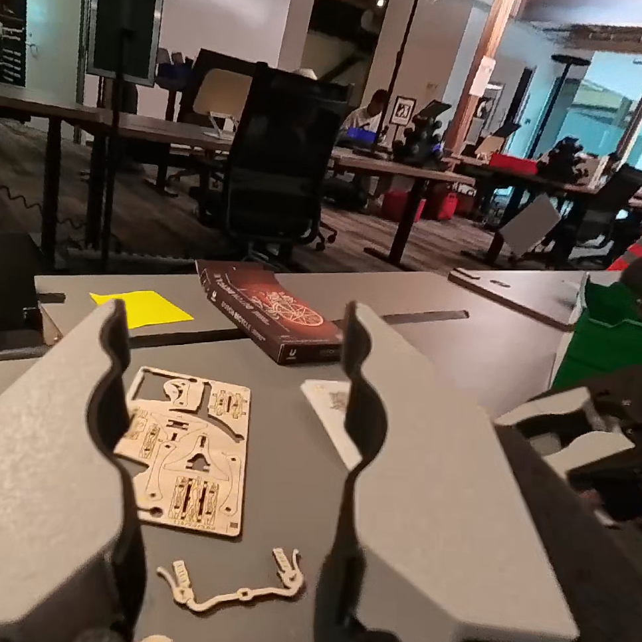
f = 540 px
> Which of the two, pixel (288, 137) or the green bin @ (619, 341), is further from the camera? Tell me briefly.
Pixel (288, 137), it's more distant.
> Pixel (540, 244) nearer to the lens than the wooden parts sheet @ (193, 453)?
nope
> Quick one: depth of pixel (343, 242)? Round it. Tell me briefly.
Approximately 439 cm.
> Can you tell if pixel (577, 557) is closer to the camera than pixel (57, 161)?
yep
